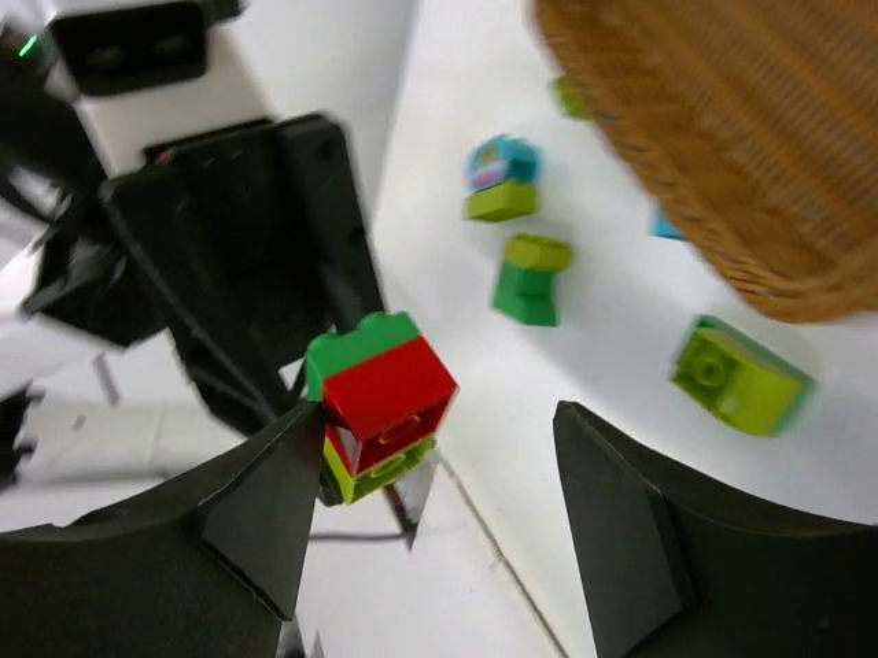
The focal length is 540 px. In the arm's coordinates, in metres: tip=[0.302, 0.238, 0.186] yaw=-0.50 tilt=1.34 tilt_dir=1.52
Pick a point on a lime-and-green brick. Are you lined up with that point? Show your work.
Lime-and-green brick: pixel (736, 377)
Spot straight below the gripper: (438, 413)
Gap right in the picture: about -0.018 m (measured in the arm's xy plane; from this camera angle, the point appears right of the landing spot)
Gap up in the picture: about 0.021 m
Picture right, in the arm's axes = (cos(yaw), sin(yaw)) = (cos(-0.50), sin(-0.50)) = (0.878, -0.479)
Picture up, in the arm's axes = (-sin(yaw), cos(yaw)) = (0.479, 0.878)
Move = gap right * picture right + gap up * picture up = -0.018 * (0.878, -0.479) + 0.021 * (0.479, 0.878) = (-0.006, 0.027) m
Target = tip + move = (0.302, 0.238) + (-0.006, 0.027) = (0.296, 0.265) m
Length of the move = sqrt((-0.006)^2 + 0.027^2) = 0.028 m
Lined up (within 0.02 m)? 0.028 >= 0.02, so no
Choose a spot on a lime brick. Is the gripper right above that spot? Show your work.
Lime brick: pixel (511, 199)
Spot straight below the gripper: (438, 413)
Gap right in the picture: about -0.183 m (measured in the arm's xy plane; from this camera angle, the point appears right of the landing spot)
Gap up in the picture: about 0.180 m
Picture right, in the arm's axes = (cos(yaw), sin(yaw)) = (cos(-0.50), sin(-0.50)) = (0.878, -0.479)
Picture up, in the arm's axes = (-sin(yaw), cos(yaw)) = (0.479, 0.878)
Move = gap right * picture right + gap up * picture up = -0.183 * (0.878, -0.479) + 0.180 * (0.479, 0.878) = (-0.074, 0.246) m
Target = tip + move = (0.302, 0.238) + (-0.074, 0.246) = (0.228, 0.484) m
Length of the move = sqrt((-0.074)^2 + 0.246^2) = 0.257 m
Lined up (within 0.02 m)? 0.257 >= 0.02, so no
